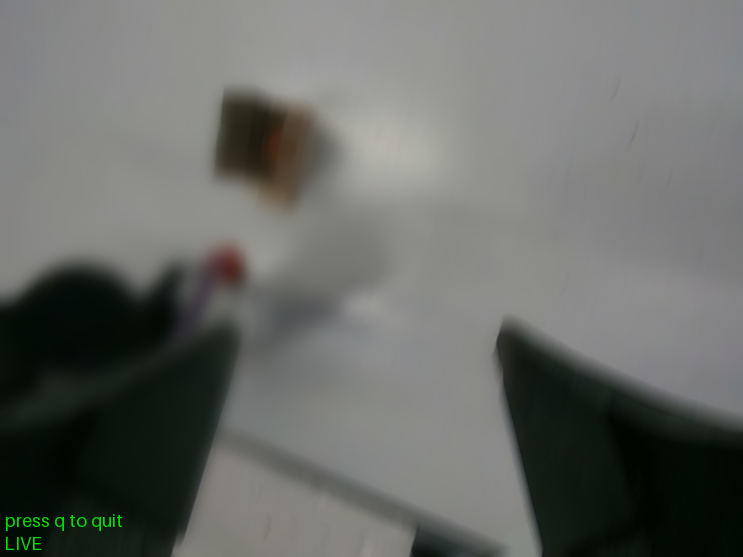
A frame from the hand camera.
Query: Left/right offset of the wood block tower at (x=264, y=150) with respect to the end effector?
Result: 0.087 m to the left
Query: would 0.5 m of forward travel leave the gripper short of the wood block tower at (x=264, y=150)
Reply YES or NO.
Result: NO
